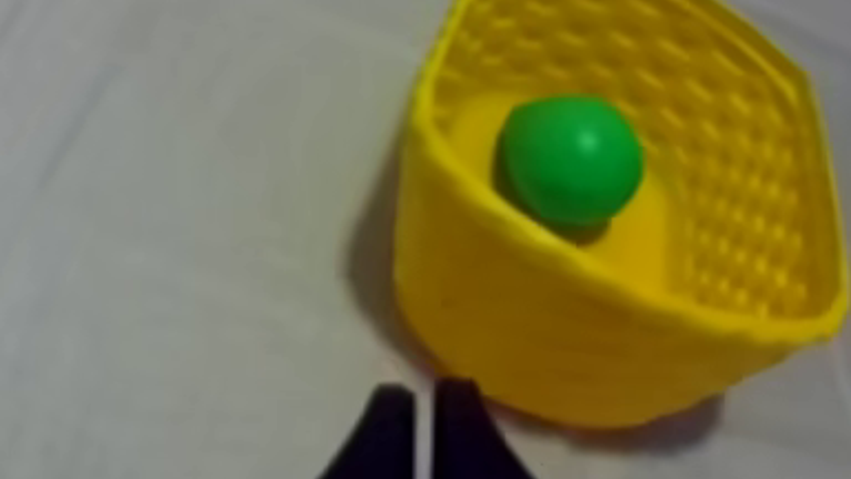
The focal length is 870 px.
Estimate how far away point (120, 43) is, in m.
0.371
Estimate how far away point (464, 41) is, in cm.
39.2
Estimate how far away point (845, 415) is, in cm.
40.3
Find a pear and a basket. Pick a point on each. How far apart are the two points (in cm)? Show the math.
Pear: pixel (568, 162), depth ≈ 36.3 cm
Basket: pixel (577, 324), depth ≈ 26.8 cm
Gap across the image ≈ 5.7 cm
Depth gap = 36.3 − 26.8 = 9.5 cm
Total distance = √(gap across the image² + depth gap²) = √(5.7² + 9.5²) = 11.1 cm
